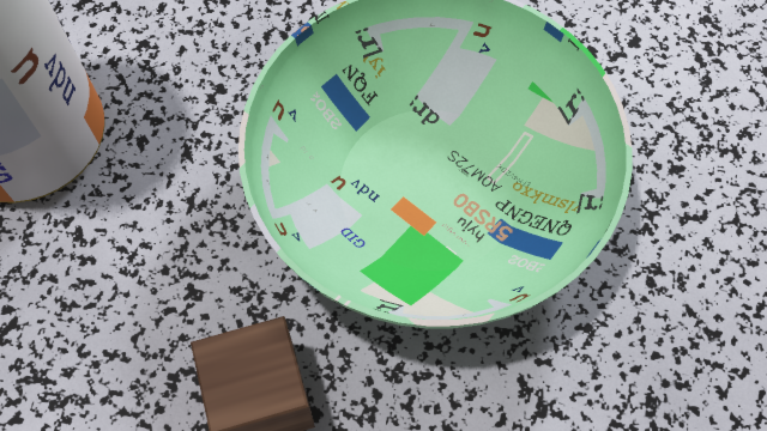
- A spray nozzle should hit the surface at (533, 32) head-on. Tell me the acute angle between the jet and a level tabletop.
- 23°.
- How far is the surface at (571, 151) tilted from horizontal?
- 43°.
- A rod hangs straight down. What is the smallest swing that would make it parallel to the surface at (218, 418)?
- 90°.
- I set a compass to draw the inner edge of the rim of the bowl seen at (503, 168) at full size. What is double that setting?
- 110 mm.
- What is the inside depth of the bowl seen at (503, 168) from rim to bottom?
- 30 mm.
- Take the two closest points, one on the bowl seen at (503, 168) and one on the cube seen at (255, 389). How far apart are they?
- 11 mm.
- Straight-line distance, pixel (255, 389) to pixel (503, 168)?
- 109 mm.
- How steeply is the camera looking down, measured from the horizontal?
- 65°.
